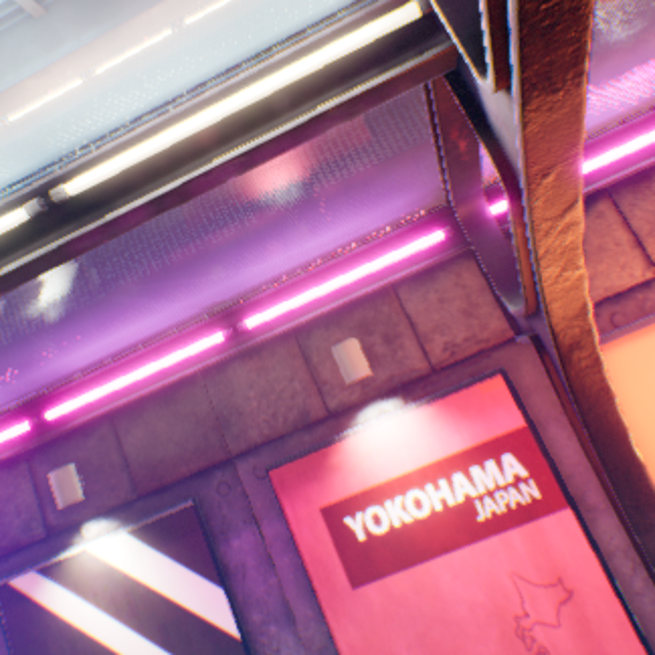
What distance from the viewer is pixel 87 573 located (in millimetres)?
7625

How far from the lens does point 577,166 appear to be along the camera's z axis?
3181 millimetres

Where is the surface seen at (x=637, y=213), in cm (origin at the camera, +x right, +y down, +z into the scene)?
(312, -124, 695)

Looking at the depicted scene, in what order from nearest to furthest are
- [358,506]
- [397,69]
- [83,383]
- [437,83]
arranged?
1. [397,69]
2. [437,83]
3. [83,383]
4. [358,506]

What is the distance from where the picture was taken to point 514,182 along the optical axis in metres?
3.62

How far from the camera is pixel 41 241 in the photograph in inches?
142

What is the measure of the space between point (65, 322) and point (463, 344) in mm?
4728

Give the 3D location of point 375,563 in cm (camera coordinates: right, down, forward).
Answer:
(41, 225, 719)

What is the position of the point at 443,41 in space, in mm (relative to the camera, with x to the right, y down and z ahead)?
(615, -1525, 3305)

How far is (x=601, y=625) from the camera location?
6906mm

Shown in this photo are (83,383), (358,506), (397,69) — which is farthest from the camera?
(358,506)

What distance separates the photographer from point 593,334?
472 centimetres

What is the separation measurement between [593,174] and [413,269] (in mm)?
1836

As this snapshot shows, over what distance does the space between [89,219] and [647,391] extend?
5449 mm

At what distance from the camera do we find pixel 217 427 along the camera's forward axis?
7544mm

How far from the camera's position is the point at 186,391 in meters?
7.60

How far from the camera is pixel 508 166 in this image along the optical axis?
3576 millimetres

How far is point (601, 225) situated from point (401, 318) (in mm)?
2251

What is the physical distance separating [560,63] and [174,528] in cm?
649

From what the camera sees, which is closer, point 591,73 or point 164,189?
point 164,189

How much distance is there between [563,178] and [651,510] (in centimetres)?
332

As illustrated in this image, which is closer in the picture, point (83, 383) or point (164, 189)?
point (164, 189)
